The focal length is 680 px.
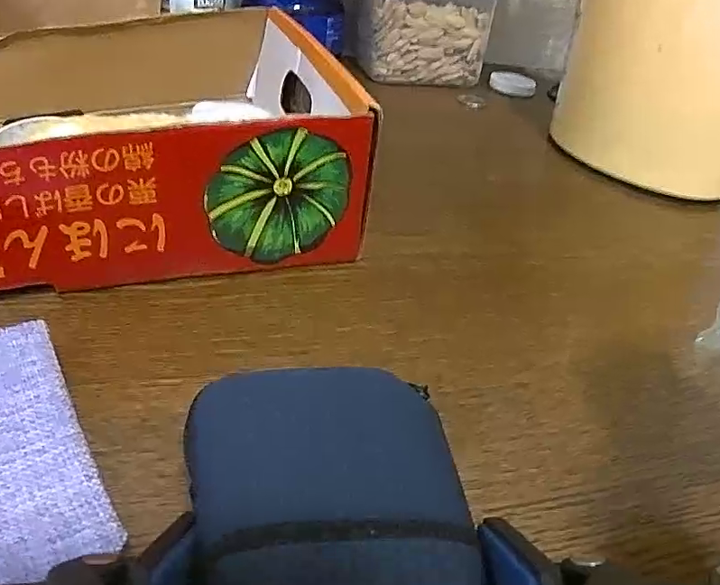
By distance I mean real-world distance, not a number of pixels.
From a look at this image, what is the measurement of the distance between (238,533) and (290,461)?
0.023 m

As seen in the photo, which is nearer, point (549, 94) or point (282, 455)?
point (282, 455)

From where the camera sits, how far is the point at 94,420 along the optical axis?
207mm

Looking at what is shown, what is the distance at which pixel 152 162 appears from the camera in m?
0.239

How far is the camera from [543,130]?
47.7 cm

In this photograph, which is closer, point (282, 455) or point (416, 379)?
point (282, 455)

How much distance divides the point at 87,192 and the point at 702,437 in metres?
0.248

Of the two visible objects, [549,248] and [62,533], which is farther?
[549,248]

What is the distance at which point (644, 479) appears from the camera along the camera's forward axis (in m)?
0.207

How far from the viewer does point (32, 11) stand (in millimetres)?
453

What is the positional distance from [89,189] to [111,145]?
2.0 centimetres

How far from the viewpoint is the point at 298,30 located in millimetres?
370

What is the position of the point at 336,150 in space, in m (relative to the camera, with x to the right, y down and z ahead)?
(-0.009, -0.056, 0.259)

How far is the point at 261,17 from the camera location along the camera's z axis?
16.93 inches

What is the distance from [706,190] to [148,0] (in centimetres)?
43.9

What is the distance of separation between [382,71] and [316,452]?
0.438 m

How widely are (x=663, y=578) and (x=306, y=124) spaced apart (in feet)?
0.655

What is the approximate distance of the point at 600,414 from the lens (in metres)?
0.232

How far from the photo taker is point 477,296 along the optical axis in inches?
11.34

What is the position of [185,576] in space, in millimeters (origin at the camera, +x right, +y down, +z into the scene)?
(-33, 54, 117)

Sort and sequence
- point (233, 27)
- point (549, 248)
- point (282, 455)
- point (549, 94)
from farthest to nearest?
point (549, 94) > point (233, 27) > point (549, 248) > point (282, 455)

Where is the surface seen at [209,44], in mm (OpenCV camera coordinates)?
(-100, -170, 431)

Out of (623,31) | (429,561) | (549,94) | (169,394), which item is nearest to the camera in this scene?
(429,561)
